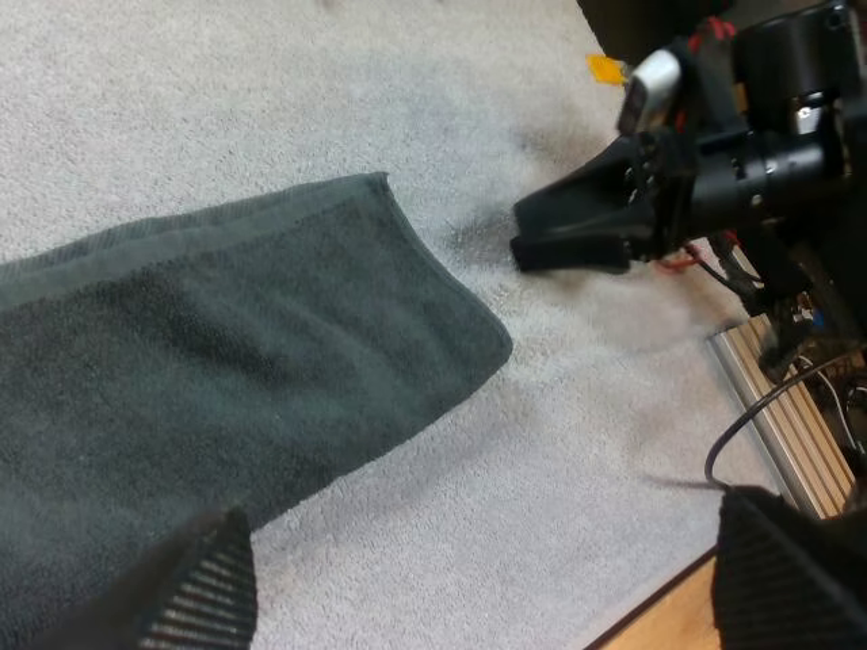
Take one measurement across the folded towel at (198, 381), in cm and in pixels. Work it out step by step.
True size ≈ 15.3 cm
Endpoints: (119, 226), (269, 521)
Size in pixels = √((269 - 119)² + (521 - 226)²) = 331 px
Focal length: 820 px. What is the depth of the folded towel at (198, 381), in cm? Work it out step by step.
Distance = focal length × true size / size in pixels = 820 × 15.3 / 331 = 37.9 cm
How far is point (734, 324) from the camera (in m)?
0.681
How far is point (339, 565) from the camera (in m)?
0.379
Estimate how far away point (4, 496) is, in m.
0.309
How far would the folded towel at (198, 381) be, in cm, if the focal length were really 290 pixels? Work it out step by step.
Distance = focal length × true size / size in pixels = 290 × 15.3 / 331 = 13.4 cm
